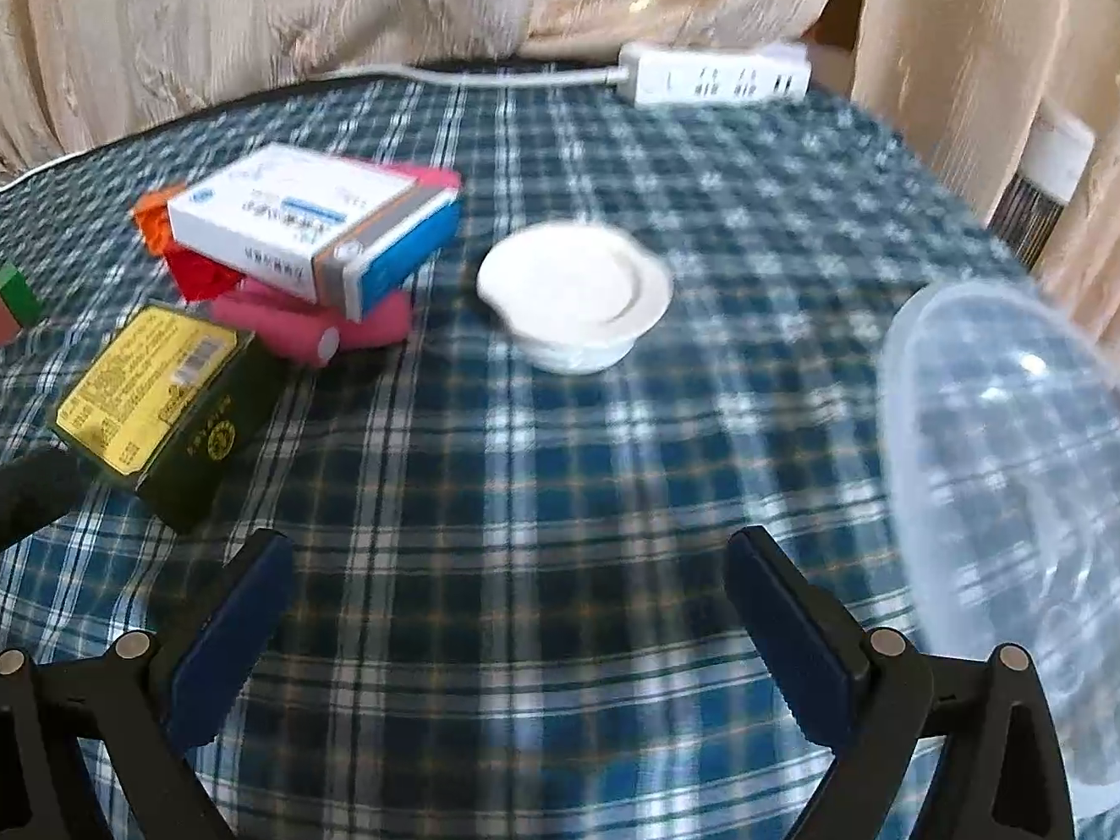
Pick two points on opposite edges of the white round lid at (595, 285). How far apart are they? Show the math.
True size ≈ 6.6 cm
Opposite edges: (478, 276), (670, 292)
Size in the image = √((670 - 478)² + (292 - 276)²) = 193 px
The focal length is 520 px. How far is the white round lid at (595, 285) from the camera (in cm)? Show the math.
Distance = focal length · true size / size in the image = 520 · 6.6 / 193 = 17.8 cm
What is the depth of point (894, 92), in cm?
38.5
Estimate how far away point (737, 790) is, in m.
0.089
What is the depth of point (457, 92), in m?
0.373
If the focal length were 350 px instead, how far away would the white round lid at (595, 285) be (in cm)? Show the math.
Distance = focal length · true size / size in the image = 350 · 6.6 / 193 = 12.0 cm
